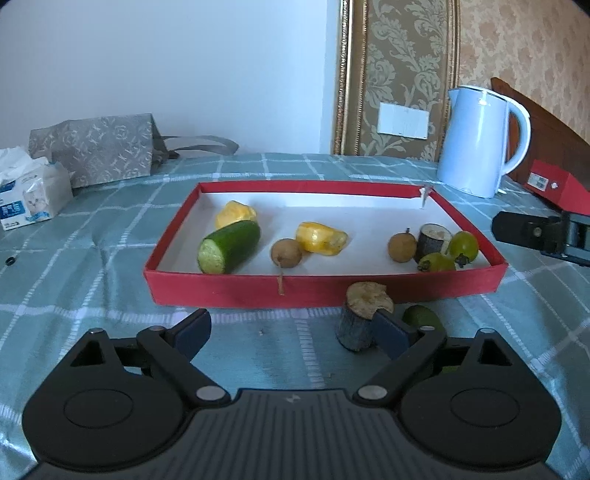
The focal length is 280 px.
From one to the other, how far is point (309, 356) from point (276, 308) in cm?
4.5

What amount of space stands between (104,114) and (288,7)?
0.599 m

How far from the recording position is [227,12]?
20.78 inches

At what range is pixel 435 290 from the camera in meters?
0.201

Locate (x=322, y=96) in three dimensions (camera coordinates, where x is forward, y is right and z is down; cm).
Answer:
(70.0, 8.6, -42.3)

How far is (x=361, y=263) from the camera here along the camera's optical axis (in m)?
0.254

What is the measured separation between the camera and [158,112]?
0.638 m

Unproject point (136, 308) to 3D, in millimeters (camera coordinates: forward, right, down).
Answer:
(188, -122, 49)

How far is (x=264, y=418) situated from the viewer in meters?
0.052

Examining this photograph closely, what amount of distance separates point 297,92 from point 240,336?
27.71 inches

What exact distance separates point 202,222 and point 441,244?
0.255 meters

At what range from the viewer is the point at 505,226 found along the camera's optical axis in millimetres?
136

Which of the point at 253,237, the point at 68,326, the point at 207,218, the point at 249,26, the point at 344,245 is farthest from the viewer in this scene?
the point at 249,26

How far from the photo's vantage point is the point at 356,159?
24.24 inches

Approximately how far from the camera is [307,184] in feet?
1.138

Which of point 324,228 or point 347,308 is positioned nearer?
point 347,308

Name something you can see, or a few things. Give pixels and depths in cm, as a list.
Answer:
- dark-skinned cut chunk (360, 319): 15.7 cm
- red box lid (325, 286): 18.5 cm
- green fruit (422, 318): 16.0 cm

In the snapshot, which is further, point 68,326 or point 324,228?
point 324,228
